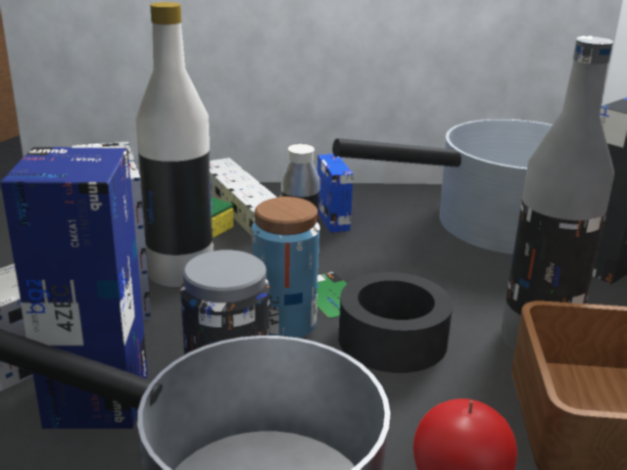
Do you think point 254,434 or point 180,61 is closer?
point 254,434

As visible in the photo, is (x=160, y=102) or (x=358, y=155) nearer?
(x=160, y=102)

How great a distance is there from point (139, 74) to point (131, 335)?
0.766 metres

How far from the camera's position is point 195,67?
1.274 m

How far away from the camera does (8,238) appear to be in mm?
936

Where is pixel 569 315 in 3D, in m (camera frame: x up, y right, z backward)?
(-0.075, 0.239, -0.696)

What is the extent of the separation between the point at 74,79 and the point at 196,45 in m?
0.218

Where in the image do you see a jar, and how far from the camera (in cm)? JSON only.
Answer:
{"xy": [288, 262], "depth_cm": 70.2}

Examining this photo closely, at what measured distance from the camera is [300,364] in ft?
1.934

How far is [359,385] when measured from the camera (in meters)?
0.558

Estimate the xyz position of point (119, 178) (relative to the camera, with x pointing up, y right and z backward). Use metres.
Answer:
(0.042, -0.146, -0.562)

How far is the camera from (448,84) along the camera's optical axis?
130.4cm

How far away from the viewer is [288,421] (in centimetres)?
61.5

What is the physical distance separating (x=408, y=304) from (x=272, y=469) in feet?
0.846

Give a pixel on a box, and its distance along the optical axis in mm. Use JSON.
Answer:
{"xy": [77, 272], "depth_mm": 558}

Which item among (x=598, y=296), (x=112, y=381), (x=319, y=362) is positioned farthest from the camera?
(x=598, y=296)

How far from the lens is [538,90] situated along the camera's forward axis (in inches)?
51.73

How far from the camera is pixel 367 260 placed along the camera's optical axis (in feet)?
2.975

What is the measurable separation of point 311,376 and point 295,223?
0.516 feet
